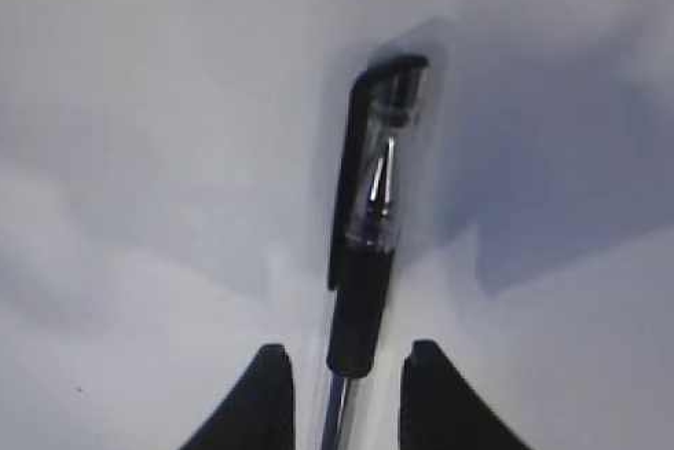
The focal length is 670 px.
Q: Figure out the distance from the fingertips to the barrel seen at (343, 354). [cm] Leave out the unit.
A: 2.2
